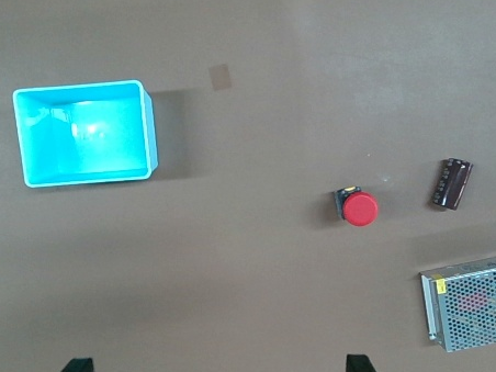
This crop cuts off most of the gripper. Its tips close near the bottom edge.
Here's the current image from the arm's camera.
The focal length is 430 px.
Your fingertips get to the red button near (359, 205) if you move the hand 13 cm to the right, 3 cm up and 32 cm forward.
